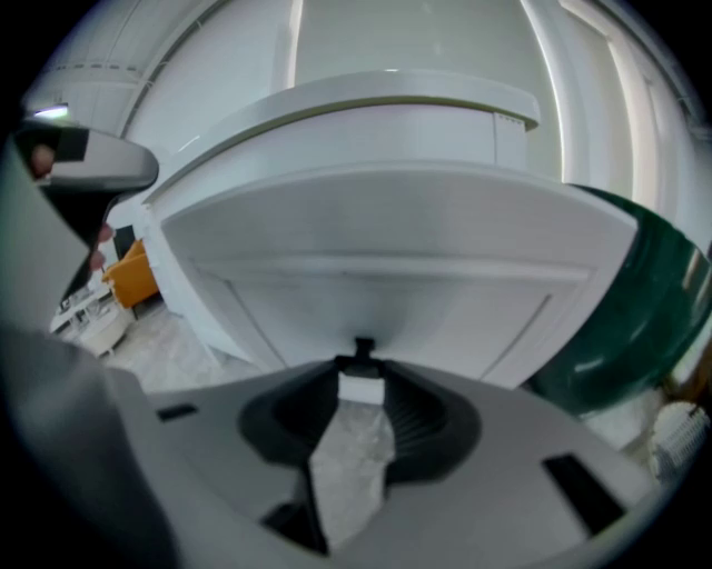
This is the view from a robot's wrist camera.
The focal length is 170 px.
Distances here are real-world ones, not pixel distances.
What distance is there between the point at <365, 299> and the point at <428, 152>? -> Approximately 20.2cm.
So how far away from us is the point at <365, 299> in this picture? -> Around 9.6cm.
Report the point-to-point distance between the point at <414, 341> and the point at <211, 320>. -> Around 63.3cm.
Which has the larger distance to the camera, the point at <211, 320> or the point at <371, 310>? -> The point at <211, 320>, I'd say.
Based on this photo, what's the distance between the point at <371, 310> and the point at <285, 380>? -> It's about 6.1cm.
